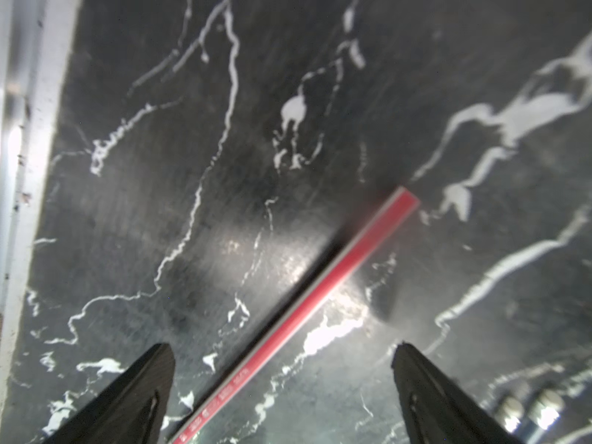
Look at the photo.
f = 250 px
Please report the distance between the lens and pixel (269,73). In mm, please.

61

Please report the distance between the lens and pixel (320,298). In mm, please.

95

Please report the distance between the lens and the single red pencil located at (321,283). In mm, please.

92

Please report the distance between the lens and pixel (569,370). In mm, please.

125

Please report the distance between the lens and pixel (139,164). In mm, please.

69

Please report the distance between the lens and pixel (492,320). In mm, please.

106

Quick one: depth of pixel (425,167) in mm?

74

